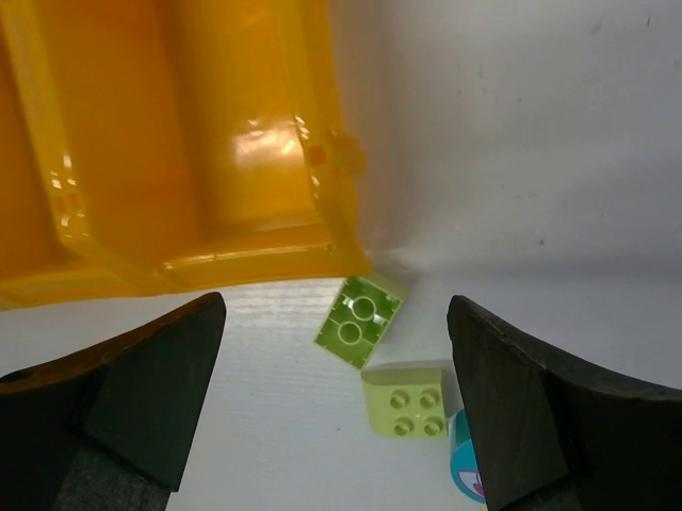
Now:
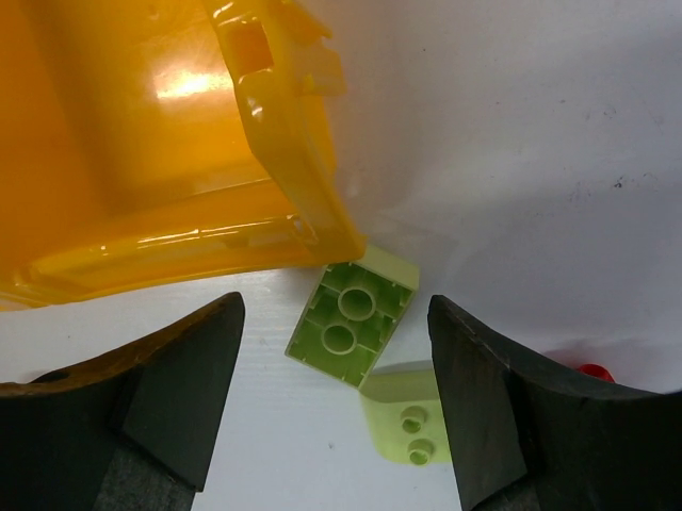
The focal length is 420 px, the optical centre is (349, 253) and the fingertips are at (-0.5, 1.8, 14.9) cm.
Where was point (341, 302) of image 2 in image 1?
[353, 306]
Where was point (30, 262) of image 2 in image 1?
[162, 261]
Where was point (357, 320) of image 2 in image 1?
[363, 320]
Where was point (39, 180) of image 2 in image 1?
[170, 213]
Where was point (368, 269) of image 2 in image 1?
[372, 284]
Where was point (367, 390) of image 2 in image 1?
[366, 376]
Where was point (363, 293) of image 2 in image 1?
[368, 301]
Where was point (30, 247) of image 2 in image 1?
[161, 253]
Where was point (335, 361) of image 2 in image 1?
[346, 349]
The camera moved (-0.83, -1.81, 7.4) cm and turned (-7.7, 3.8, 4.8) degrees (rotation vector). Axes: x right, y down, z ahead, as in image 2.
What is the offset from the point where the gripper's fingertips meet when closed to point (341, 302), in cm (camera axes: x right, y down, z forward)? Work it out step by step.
In image 1: (353, 306)
Lens distortion: small
With the camera's turn undone = (353, 306) rotated by (7.7, -3.8, -4.8) degrees = (327, 250)
Parallax in y = 250 - 302 = -52 px
Pixels from centre = 250 - 253 = -3 px
Depth = (focal length · move down - pixels from centre · move ahead) / parallax = (420 · (-1.81) - (-3) · 7.4) / (-52) = (-760.2 - (-22.2)) / (-52) = -738 / (-52) = 14.2 cm
Right of the camera = (x - centre x) · depth / focal length = (341 - 349) · 14.2 / 420 = -0.3 cm
Down from the camera = (y - centre y) · depth / focal length = (302 - 253) · 14.2 / 420 = 1.7 cm
From the fingertips = (right, down, depth) - fingertips = (-0.3, 1.7, 14.2) - (-0.5, 1.8, 14.9) = (0.2, -0.1, -0.7) cm
Between the fingers? yes
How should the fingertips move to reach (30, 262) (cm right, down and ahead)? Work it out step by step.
In image 1: (162, 261)
Lens distortion: small
With the camera's turn undone = (162, 261) rotated by (7.7, -3.8, -4.8) degrees = (126, 221)
Parallax in x = 126 - 30 = 96 px
Pixels from centre = 126 - 349 = -223 px
Depth = (focal length · move right - pixels from centre · move ahead) / parallax = (420 · (-0.83) - (-223) · 7.4) / 96 = (-348.6 - (-1650.2)) / 96 = 1301.6 / 96 = 13.6 cm
Right of the camera = (x - centre x) · depth / focal length = (30 - 349) · 13.6 / 420 = -10.3 cm
Down from the camera = (y - centre y) · depth / focal length = (262 - 253) · 13.6 / 420 = 0.3 cm
From the fingertips = (right, down, depth) - fingertips = (-10.3, 0.3, 13.6) - (-0.5, 1.8, 14.9) = (-9.8, -1.5, -1.3) cm
Between the fingers? no
